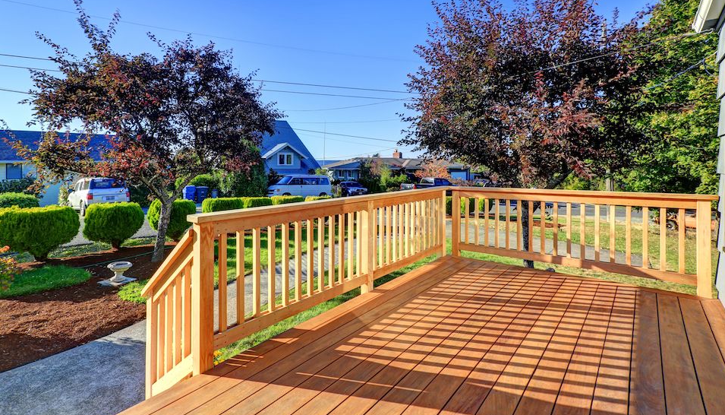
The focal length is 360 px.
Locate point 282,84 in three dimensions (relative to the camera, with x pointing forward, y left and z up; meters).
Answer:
(17.79, 4.03, 6.13)

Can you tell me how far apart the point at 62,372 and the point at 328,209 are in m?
2.46

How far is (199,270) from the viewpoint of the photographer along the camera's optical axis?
1793 mm

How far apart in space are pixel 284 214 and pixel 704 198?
10.8ft

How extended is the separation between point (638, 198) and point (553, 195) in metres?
0.68

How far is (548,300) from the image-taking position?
9.71 feet

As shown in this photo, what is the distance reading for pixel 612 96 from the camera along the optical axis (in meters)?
4.32

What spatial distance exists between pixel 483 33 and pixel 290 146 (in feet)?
61.0

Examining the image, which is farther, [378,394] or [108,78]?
[108,78]

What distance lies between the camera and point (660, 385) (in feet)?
5.61

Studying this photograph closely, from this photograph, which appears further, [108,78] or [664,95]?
[664,95]

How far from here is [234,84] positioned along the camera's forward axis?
6.11 meters

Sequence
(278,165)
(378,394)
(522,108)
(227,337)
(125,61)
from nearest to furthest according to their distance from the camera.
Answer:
(378,394) < (227,337) < (522,108) < (125,61) < (278,165)

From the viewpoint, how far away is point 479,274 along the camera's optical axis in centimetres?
372

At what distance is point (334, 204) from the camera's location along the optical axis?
2.68 meters

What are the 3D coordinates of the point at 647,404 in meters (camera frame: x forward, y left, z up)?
(1.56, -1.24, -0.86)

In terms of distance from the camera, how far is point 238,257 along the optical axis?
2.08 metres

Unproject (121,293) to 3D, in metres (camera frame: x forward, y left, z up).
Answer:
(4.66, 3.14, -1.12)

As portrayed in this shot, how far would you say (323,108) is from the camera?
25596 millimetres

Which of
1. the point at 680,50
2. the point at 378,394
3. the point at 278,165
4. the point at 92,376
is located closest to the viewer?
the point at 378,394

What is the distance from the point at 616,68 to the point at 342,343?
14.8 ft

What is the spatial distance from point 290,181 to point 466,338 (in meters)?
15.3

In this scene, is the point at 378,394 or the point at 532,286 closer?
the point at 378,394
